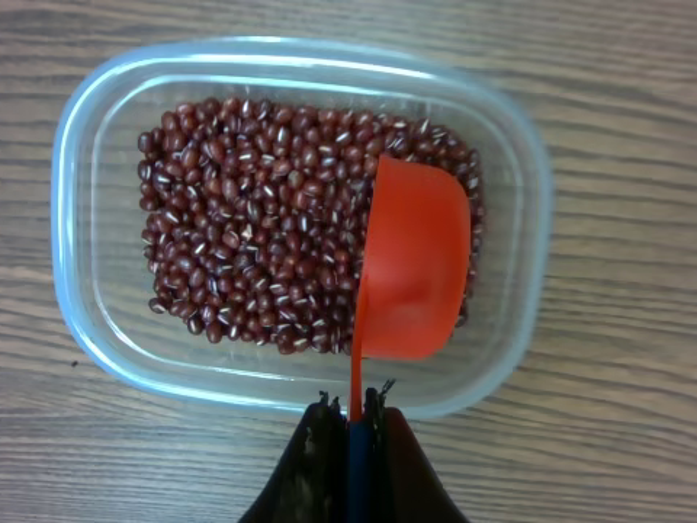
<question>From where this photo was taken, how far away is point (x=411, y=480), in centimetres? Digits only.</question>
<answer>6.3</answer>
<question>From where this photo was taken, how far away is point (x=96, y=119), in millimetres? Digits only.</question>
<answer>150</answer>
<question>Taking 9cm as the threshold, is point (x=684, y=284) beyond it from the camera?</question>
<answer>Yes</answer>
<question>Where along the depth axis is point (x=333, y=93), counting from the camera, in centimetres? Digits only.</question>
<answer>16.3</answer>
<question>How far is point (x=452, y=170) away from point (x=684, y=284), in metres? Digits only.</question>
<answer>0.139</answer>
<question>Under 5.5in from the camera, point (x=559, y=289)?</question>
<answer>No</answer>
